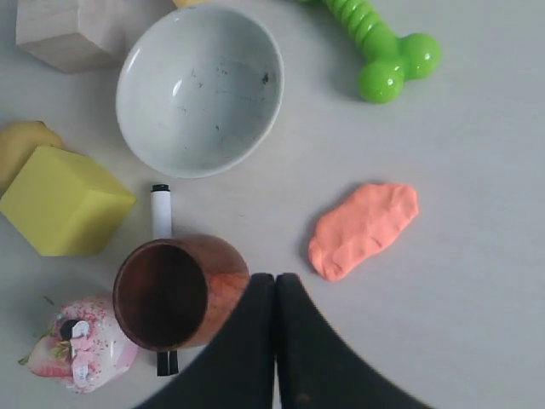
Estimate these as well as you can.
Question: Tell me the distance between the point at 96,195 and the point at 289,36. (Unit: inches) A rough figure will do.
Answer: 8 in.

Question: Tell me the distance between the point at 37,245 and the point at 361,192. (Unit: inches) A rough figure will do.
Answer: 10 in.

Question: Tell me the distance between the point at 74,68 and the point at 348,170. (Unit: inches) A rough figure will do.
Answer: 10 in.

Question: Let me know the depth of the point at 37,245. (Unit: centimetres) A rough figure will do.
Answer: 31 cm.

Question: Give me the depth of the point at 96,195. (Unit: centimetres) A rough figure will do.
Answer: 32 cm.

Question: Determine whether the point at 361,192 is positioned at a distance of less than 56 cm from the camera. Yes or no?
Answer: Yes.

